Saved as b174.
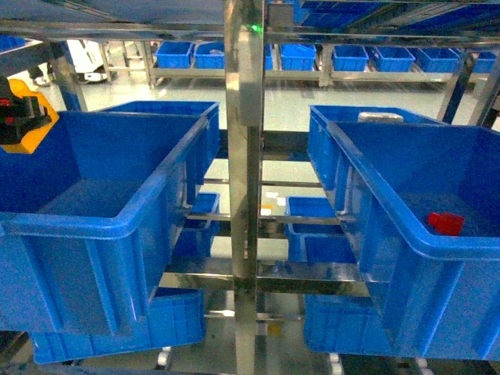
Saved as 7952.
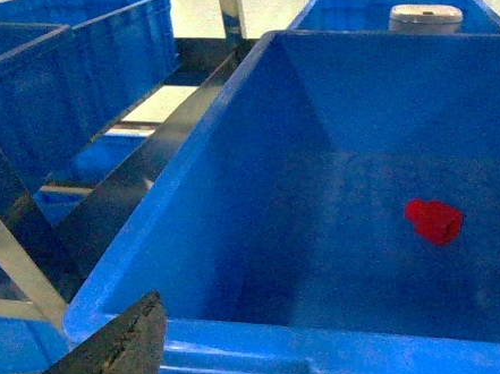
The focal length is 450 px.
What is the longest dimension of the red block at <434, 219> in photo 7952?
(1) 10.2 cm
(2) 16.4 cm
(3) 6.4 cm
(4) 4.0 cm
(3)

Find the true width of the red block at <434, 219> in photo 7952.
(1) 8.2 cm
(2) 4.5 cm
(2)

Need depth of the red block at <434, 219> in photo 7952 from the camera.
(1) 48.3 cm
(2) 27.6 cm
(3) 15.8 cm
(1)

